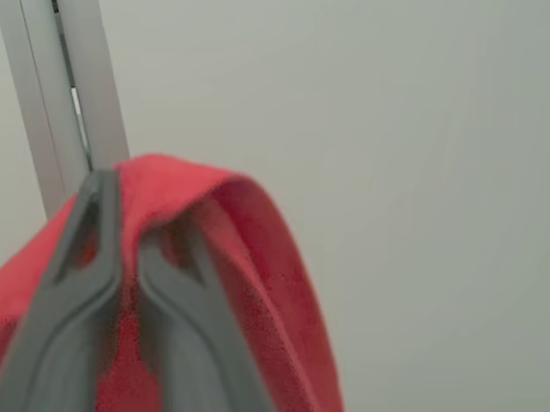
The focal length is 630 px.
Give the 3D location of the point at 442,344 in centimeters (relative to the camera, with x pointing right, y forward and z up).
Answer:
(11.9, 50.3, -10.0)

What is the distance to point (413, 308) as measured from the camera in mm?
495

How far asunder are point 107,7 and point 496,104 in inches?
10.80

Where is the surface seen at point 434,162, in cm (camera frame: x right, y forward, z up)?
(10.8, 46.5, 3.2)

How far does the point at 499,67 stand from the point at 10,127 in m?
0.344

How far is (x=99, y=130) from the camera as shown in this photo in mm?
453

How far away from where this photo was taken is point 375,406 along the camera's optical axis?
1.694ft

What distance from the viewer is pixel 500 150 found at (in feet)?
1.521

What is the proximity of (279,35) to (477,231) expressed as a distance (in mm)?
195

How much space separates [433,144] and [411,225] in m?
0.059

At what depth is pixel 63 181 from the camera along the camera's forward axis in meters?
0.460

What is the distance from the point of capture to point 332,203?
47.2 centimetres

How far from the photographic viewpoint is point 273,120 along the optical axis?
1.489 ft

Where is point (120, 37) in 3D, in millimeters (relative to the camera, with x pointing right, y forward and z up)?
(-109, 433, 121)

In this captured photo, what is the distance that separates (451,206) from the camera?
474 mm

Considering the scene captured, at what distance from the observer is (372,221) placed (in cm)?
47.6
